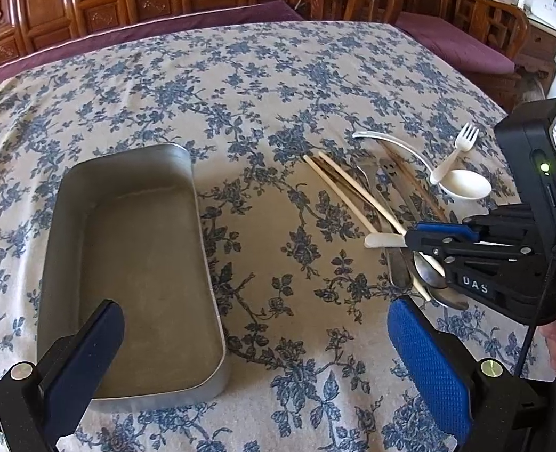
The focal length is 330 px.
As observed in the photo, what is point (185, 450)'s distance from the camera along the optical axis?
0.562 ft

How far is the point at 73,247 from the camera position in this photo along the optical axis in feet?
0.80

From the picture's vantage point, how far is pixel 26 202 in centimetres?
29.3

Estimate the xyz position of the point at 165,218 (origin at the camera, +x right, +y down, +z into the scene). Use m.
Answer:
(-0.102, -0.006, 0.285)

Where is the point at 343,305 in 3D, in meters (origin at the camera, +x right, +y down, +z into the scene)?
(0.051, 0.061, 0.245)

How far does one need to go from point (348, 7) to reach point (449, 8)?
3.079ft

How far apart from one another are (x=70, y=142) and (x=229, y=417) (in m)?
0.38

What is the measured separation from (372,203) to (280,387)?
187mm

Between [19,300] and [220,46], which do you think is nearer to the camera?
[19,300]

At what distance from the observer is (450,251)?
0.677 ft

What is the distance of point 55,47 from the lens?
0.92m

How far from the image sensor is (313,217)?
0.30 meters

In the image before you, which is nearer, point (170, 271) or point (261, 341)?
point (261, 341)

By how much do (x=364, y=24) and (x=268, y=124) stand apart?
0.53 m

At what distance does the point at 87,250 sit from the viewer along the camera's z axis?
0.26 metres

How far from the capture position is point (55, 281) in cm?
19.9

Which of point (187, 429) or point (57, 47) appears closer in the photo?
point (187, 429)

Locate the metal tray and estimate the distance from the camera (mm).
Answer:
(129, 266), 254 mm
